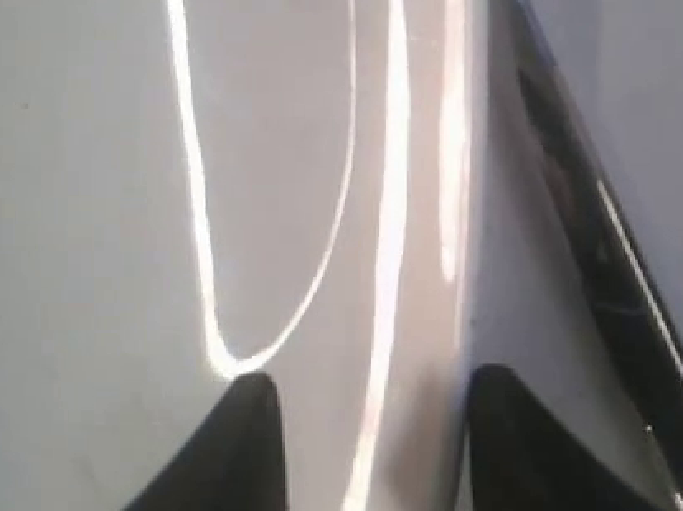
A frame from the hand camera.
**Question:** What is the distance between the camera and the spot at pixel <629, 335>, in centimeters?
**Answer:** around 12.6 cm

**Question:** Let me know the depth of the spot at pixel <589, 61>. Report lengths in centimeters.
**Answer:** around 12.5 cm

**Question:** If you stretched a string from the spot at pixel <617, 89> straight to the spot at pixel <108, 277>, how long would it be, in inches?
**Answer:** around 3.8 in

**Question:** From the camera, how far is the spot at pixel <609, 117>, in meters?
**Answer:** around 0.125 m

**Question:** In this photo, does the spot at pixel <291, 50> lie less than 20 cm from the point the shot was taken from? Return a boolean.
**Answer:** true

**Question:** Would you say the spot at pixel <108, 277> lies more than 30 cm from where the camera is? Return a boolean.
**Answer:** false

